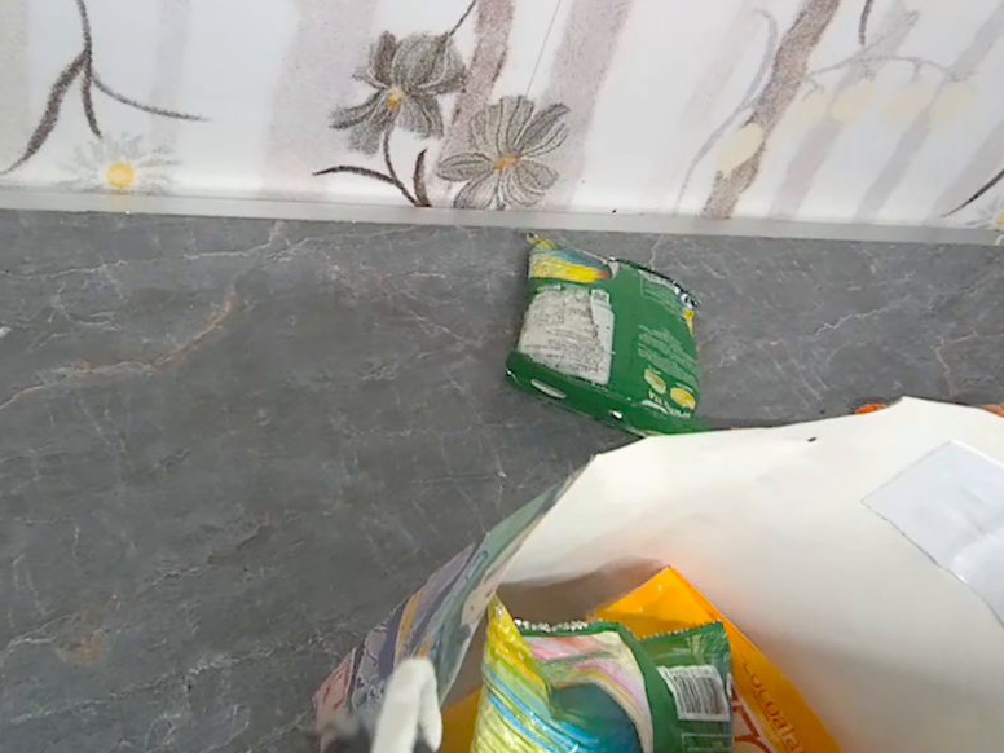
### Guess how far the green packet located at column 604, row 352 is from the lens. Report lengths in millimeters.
548

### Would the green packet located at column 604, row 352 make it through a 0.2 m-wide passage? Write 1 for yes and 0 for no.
1

